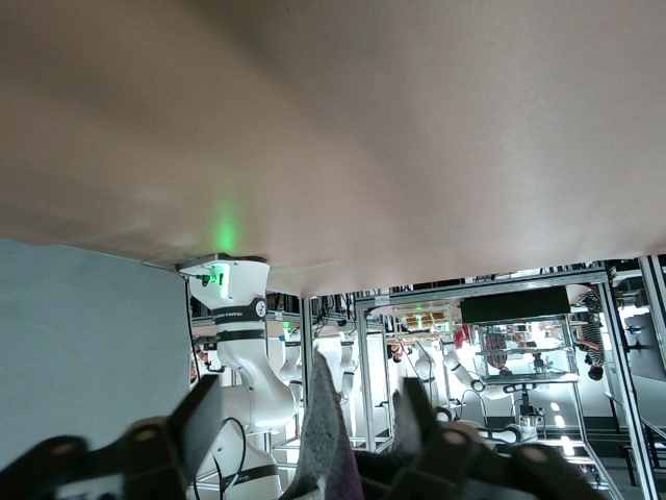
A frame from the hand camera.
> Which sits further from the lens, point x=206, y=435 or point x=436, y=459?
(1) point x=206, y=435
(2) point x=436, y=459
1
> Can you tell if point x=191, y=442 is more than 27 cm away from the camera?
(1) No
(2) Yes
1
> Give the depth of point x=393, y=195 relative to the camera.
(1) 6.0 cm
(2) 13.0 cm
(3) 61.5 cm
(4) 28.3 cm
3
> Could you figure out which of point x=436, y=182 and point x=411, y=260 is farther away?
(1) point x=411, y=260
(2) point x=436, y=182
1
